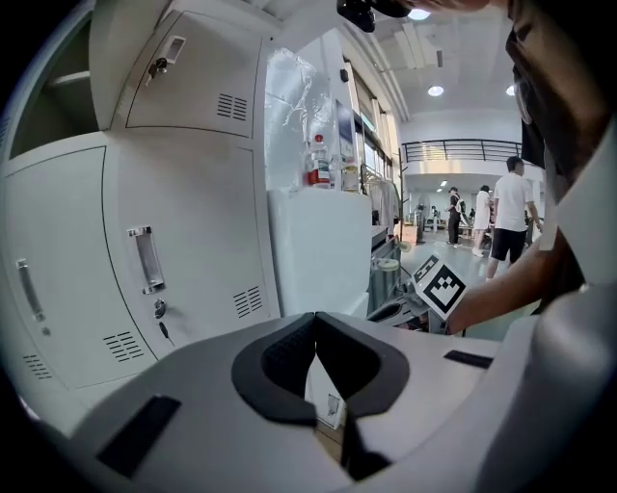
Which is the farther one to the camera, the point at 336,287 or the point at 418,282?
the point at 336,287

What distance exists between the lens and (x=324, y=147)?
1.591ft

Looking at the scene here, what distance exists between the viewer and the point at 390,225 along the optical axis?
2.030 m

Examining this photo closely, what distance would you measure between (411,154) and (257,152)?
17.843 ft

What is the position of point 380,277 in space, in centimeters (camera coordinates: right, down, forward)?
(54.9, 25.5, 106.8)

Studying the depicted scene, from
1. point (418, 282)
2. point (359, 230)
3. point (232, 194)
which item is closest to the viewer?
point (418, 282)

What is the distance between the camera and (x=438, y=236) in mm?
3605

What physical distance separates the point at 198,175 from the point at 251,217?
135 mm

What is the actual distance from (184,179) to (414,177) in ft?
18.124

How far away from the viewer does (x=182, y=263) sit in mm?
206

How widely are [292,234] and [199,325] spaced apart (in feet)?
0.926

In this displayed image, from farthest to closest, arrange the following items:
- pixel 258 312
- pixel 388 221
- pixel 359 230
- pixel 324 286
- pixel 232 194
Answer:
pixel 388 221 > pixel 359 230 > pixel 324 286 > pixel 258 312 > pixel 232 194

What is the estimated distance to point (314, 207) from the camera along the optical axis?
371mm

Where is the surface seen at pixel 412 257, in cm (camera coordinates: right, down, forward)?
(205.1, 24.4, 259.2)

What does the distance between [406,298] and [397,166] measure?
15.294 feet

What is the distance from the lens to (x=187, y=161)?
0.190m

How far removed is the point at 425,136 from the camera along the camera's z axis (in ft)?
10.240

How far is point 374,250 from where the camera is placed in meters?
1.015

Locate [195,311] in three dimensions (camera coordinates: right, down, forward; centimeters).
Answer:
(-22.3, 12.8, 22.4)

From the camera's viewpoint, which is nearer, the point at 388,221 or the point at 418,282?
the point at 418,282

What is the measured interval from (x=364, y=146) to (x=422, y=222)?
286.4 cm

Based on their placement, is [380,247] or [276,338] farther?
[380,247]

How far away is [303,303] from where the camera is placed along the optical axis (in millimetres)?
392
